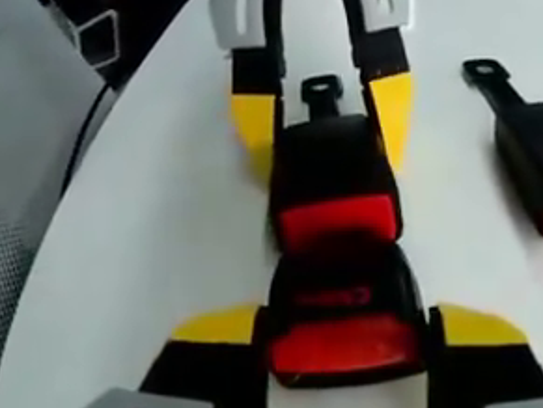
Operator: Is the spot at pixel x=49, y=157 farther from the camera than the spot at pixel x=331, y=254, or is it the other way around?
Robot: the spot at pixel x=49, y=157
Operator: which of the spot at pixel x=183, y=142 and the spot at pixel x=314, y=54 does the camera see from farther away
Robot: the spot at pixel x=314, y=54
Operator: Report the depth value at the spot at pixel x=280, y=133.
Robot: 18.9 centimeters
